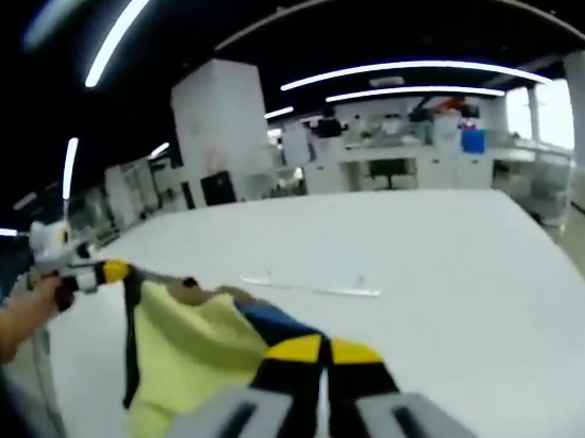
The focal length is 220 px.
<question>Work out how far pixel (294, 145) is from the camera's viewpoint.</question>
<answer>2387 mm</answer>
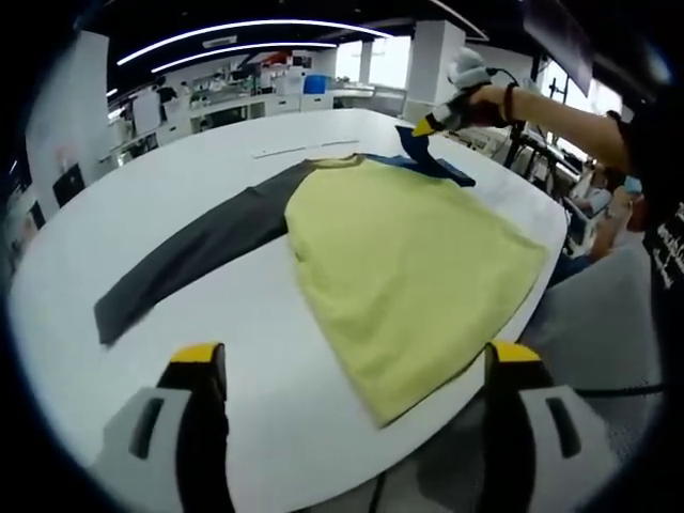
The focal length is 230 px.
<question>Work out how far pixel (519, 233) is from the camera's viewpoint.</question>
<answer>319 mm</answer>
